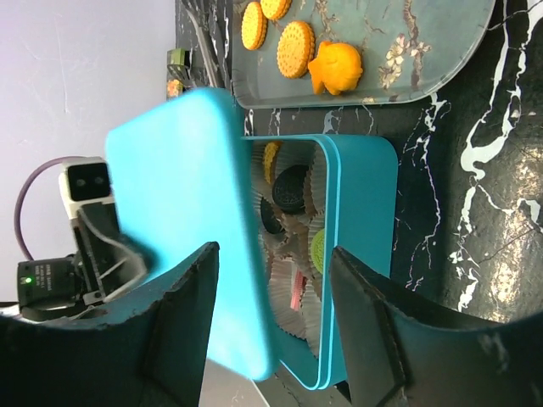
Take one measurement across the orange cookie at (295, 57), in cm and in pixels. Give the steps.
Real size ≈ 4.6 cm
Edge pixels: (295, 21), (295, 77)
Size in pixels = 77 - 21 = 56 px
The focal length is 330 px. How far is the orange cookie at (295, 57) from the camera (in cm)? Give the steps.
Distance = focal length * real size / size in pixels = 330 * 4.6 / 56 = 27.1 cm
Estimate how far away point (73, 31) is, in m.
0.655
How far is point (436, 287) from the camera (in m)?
0.209
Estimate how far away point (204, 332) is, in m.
0.126
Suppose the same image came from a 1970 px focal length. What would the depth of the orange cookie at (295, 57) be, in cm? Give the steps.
Distance = focal length * real size / size in pixels = 1970 * 4.6 / 56 = 161.8 cm
